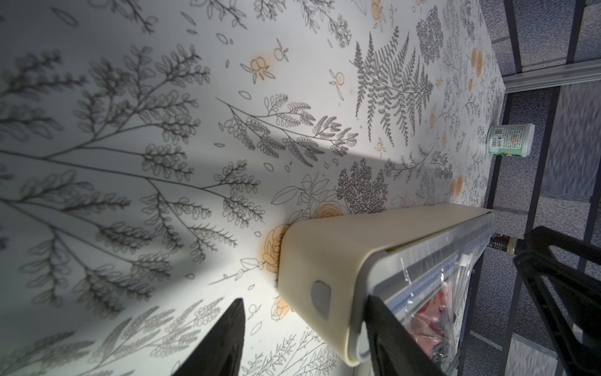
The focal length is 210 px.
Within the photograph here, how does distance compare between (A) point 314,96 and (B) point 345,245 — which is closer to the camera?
(B) point 345,245

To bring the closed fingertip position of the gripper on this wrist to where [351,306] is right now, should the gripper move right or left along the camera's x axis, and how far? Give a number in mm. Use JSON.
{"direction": "right", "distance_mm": 20}

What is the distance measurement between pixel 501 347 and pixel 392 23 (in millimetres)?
810

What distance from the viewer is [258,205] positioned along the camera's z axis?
0.391 feet

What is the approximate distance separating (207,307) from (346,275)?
0.240 ft

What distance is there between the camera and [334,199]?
0.16m

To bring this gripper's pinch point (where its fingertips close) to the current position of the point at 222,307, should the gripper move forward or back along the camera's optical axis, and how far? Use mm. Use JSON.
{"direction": "forward", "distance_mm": 18}

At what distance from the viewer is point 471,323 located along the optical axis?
62.6cm

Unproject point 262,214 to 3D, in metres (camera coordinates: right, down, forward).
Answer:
(-0.024, 0.015, 0.122)

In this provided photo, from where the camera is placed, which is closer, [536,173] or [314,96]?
[314,96]

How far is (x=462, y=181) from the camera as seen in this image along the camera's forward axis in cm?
39.8

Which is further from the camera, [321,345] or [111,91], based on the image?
[321,345]

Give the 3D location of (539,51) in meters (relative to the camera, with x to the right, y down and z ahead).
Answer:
(0.529, -0.284, 0.473)

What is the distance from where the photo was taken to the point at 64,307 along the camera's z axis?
0.243 feet

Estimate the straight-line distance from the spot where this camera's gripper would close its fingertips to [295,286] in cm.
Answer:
2.4

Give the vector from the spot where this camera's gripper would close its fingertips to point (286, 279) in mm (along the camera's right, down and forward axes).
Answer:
(-10, 1, 31)

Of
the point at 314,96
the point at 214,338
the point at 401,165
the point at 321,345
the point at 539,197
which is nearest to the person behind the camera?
the point at 214,338

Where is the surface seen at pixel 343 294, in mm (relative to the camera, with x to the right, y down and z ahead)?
(17, 44, 92)

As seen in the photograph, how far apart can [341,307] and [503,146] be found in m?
0.59

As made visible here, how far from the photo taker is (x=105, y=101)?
7.4 centimetres

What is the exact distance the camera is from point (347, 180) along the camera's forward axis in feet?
0.56

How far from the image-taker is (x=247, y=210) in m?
0.12

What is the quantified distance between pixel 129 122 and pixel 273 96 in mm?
66

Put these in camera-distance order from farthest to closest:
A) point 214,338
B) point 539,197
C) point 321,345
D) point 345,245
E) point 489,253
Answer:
point 489,253 > point 539,197 > point 321,345 > point 345,245 > point 214,338

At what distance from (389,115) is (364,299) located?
0.16 m

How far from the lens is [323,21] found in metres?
0.13
